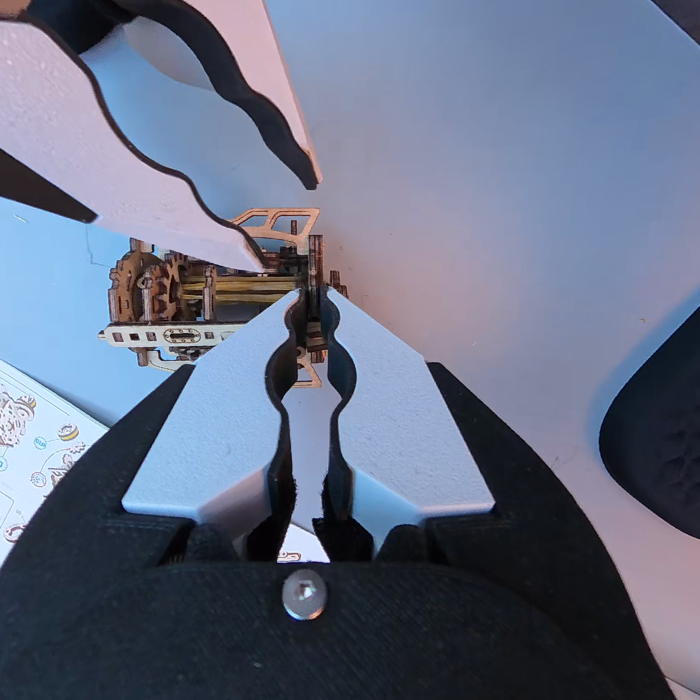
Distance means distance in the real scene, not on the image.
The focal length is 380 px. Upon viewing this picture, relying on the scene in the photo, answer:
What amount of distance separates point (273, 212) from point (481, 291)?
0.414ft

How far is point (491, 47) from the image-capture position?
0.619 ft

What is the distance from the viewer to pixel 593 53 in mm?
193

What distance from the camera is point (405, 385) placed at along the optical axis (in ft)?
0.30

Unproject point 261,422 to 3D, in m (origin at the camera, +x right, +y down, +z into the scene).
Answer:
(-0.019, 0.015, 0.080)

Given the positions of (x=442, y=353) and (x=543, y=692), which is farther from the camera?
(x=442, y=353)

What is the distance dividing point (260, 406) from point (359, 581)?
0.133 ft

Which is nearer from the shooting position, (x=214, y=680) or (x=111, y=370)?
(x=214, y=680)

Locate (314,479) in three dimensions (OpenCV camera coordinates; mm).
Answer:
(-24, 80, 243)

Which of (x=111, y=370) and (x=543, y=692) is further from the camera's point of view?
(x=111, y=370)

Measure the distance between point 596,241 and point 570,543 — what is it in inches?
8.00

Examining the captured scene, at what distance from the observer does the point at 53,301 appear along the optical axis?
0.664ft

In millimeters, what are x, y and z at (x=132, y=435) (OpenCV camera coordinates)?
(-44, 17, 75)

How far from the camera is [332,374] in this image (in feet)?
0.36

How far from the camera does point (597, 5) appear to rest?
0.615 ft

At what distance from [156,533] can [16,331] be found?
0.725ft

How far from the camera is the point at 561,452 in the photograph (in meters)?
0.25

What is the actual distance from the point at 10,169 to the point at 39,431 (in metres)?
0.20

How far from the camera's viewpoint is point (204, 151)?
0.621 ft

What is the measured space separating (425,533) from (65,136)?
4.30 inches

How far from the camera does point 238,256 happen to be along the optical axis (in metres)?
0.13
